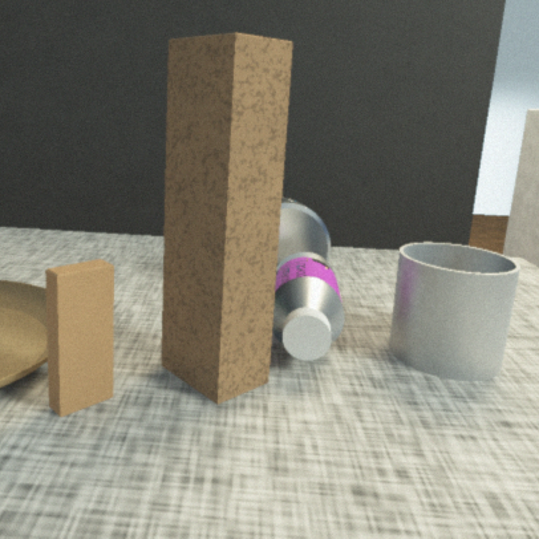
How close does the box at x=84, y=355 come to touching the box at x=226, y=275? 4 cm
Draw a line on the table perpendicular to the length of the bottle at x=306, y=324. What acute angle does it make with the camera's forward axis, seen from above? 87 degrees
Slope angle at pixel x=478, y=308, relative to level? 89 degrees
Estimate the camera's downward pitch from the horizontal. 17 degrees
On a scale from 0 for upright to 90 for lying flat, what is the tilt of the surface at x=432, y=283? 0 degrees
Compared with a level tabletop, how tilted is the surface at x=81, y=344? 90 degrees
